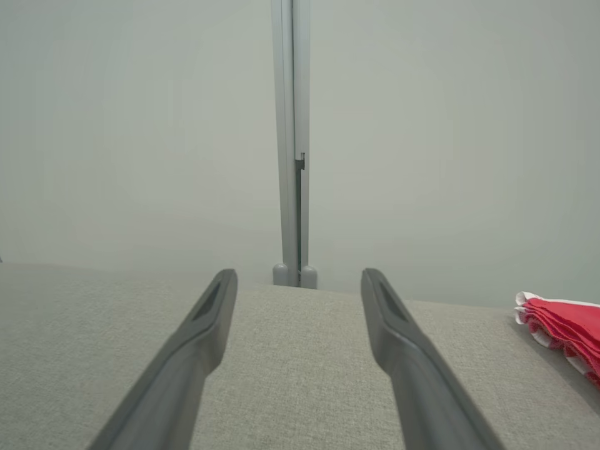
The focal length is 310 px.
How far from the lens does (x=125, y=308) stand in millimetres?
354

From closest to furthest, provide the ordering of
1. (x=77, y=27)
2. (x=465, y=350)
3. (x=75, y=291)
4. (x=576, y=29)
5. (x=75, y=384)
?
(x=75, y=384)
(x=465, y=350)
(x=75, y=291)
(x=576, y=29)
(x=77, y=27)

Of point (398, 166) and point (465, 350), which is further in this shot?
point (398, 166)

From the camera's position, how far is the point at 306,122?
0.657 m

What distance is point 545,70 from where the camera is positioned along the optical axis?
0.539 metres

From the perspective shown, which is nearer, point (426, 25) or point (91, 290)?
point (91, 290)

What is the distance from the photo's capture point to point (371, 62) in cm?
59.6

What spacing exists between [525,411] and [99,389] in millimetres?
336

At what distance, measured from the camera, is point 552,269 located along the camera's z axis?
25.01 inches

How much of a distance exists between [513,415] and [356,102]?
55.7 centimetres

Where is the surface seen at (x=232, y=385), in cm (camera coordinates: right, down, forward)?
(-5.5, 13.1, 24.0)

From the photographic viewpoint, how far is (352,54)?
59.9 centimetres

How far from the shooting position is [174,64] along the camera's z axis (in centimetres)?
66.8

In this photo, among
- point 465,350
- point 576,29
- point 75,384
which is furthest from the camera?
point 576,29

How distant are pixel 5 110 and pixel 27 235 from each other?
36.1 cm

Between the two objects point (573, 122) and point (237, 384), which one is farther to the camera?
point (573, 122)

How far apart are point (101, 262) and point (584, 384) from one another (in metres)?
1.043

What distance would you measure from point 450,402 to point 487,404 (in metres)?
0.226

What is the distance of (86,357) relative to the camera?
27.1 cm

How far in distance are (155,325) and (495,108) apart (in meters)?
0.650

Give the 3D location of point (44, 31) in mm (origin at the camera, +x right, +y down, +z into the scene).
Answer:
(-577, -439, 694)

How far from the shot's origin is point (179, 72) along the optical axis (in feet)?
2.202

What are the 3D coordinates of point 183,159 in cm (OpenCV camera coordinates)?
(-27.5, -15.4, 73.3)
